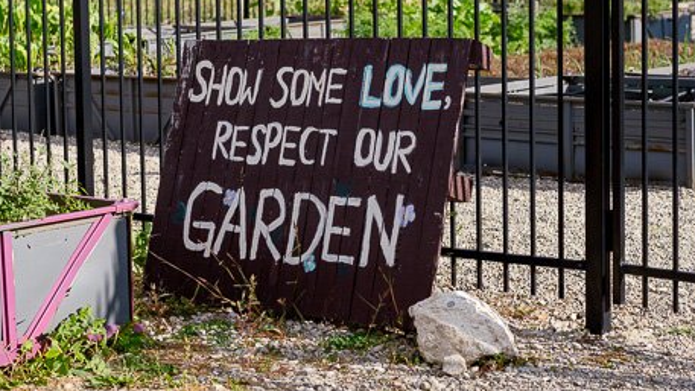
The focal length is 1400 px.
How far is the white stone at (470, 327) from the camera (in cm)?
507.4
